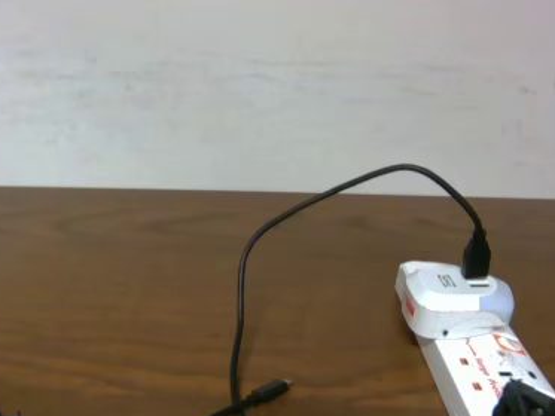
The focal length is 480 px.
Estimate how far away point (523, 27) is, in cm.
50.0
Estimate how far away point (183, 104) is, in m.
0.559
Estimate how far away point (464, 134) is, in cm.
55.6
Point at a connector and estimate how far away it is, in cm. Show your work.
Position in the image: (475, 268)
Edge pixels: (476, 229), (476, 278)
Apparent size = 278 − 229 = 49 px
Physical size ≈ 3.4 cm
Distance = focal length × physical size ÷ apparent size = 480 × 3.4 ÷ 49 = 33.3 cm
